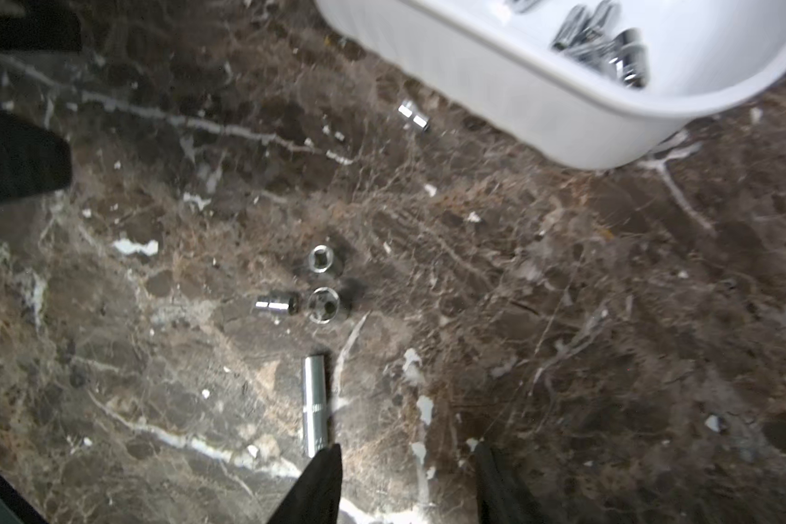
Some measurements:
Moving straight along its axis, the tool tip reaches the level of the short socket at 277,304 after 7.8 cm.
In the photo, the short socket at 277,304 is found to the left of the gripper.
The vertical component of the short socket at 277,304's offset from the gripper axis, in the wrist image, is 0.4 cm up.
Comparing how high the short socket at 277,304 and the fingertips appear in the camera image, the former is higher.
